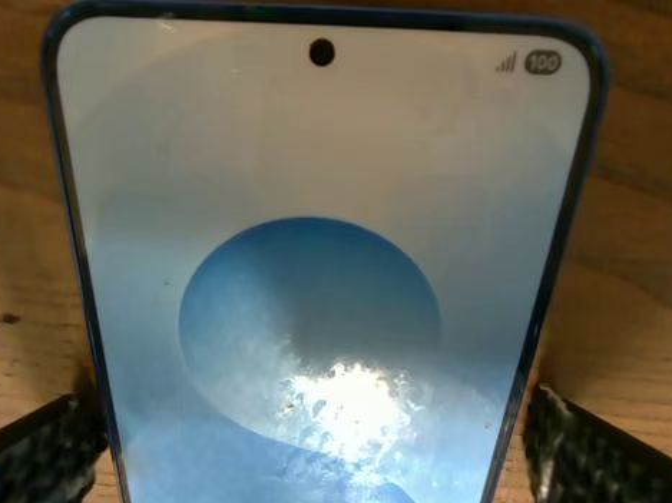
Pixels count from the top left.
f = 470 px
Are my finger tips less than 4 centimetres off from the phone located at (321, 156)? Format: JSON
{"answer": false}
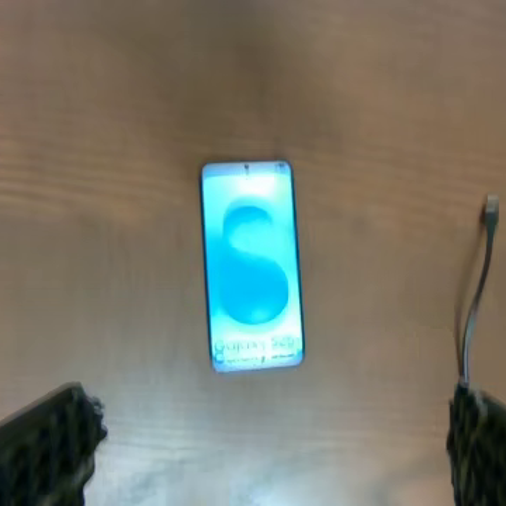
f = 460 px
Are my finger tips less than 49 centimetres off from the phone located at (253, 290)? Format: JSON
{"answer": true}
